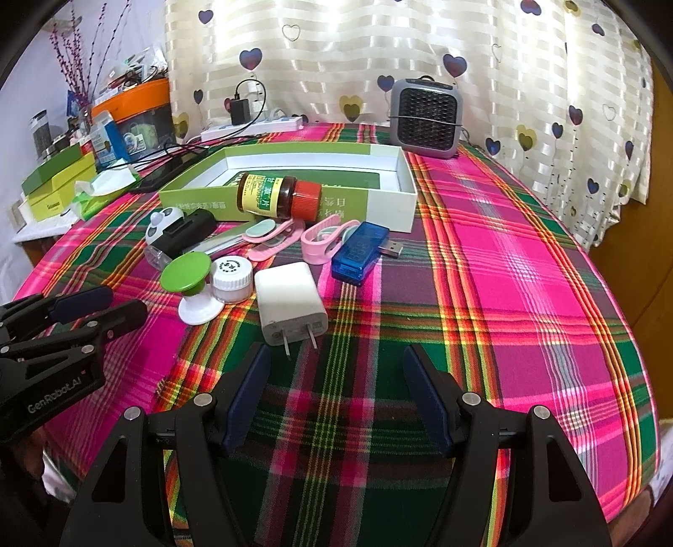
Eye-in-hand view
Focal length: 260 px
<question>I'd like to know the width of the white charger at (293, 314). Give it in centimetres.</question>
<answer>3.1 cm</answer>
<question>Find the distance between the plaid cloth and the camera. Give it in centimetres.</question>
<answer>8.7 cm</answer>
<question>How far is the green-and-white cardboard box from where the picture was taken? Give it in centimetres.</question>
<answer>27.3 cm</answer>
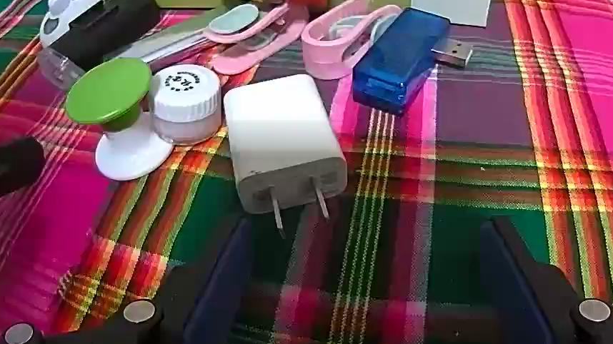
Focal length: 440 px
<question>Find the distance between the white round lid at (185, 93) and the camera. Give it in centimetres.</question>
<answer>14.4 cm</answer>
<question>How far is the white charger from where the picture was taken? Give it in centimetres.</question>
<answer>12.1 cm</answer>
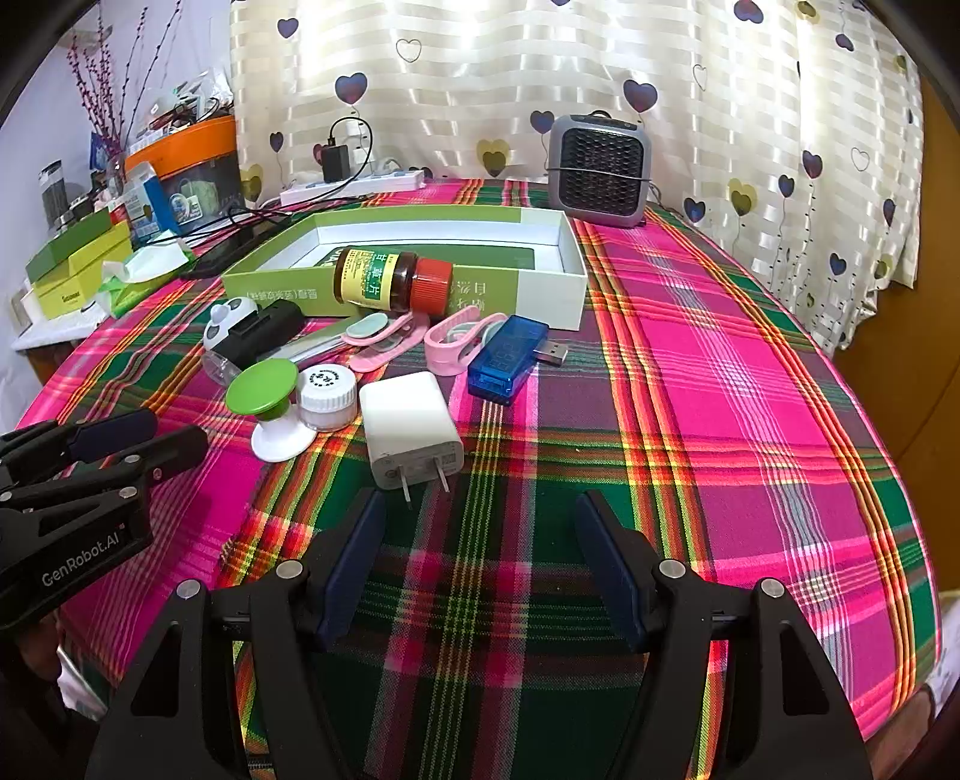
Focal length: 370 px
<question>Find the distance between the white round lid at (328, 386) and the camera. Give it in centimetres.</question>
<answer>14.5 cm</answer>
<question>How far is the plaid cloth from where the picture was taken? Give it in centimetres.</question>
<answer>16.4 cm</answer>
